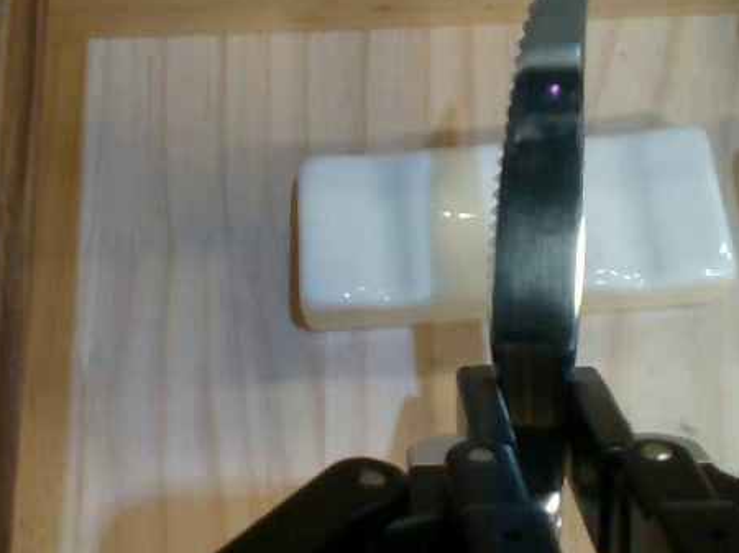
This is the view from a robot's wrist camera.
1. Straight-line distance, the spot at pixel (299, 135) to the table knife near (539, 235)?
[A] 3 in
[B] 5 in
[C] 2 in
B
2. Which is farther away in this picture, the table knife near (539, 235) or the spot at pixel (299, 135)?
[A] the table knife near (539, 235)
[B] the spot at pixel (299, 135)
B
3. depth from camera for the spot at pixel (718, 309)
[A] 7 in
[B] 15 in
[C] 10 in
C
